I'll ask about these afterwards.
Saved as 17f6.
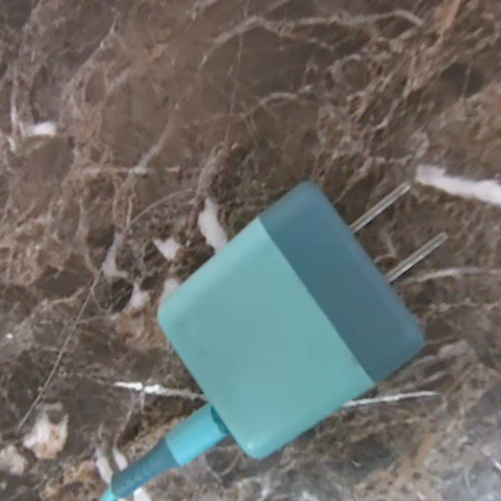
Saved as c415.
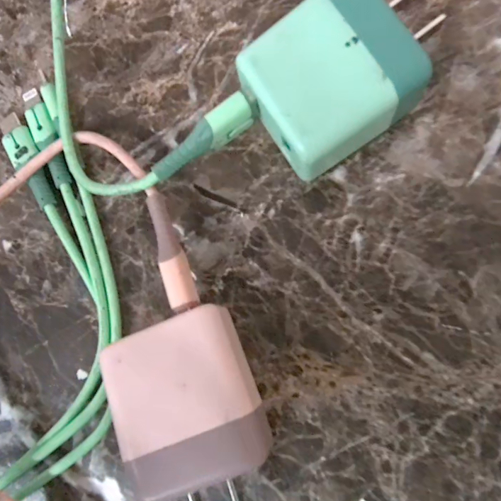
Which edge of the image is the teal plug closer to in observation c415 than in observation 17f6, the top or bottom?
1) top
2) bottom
1
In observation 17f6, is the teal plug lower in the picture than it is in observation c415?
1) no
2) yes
2
